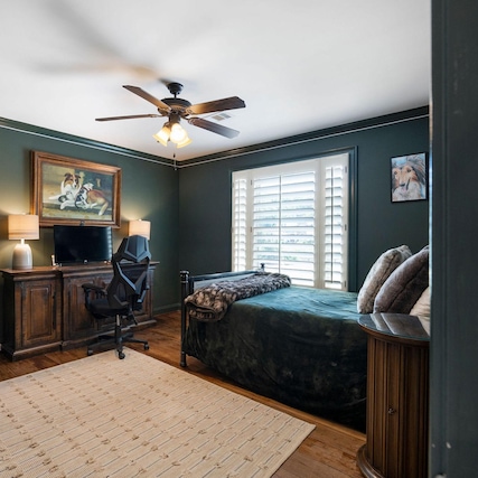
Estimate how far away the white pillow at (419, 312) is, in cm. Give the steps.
Opposite edges: (429, 286), (427, 335)
Physical size: about 27.9 cm
Size in the image = sqrt((429 - 427)^2 + (335 - 286)^2) = 49 px
Focal length: about 310 px
Depth = focal length * physical size / size in the image = 310 * 27.9 / 49 = 176.5 cm
